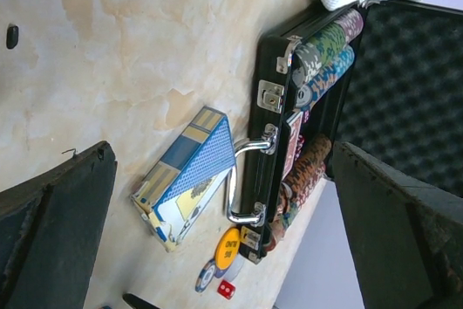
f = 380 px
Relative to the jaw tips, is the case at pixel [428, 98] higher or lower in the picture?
higher
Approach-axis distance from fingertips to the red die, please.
4.5 centimetres
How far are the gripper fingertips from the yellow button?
33.0 centimetres
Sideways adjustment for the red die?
0.4 centimetres right
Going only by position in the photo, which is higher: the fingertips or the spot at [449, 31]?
the spot at [449, 31]
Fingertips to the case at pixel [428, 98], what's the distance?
43.7 centimetres
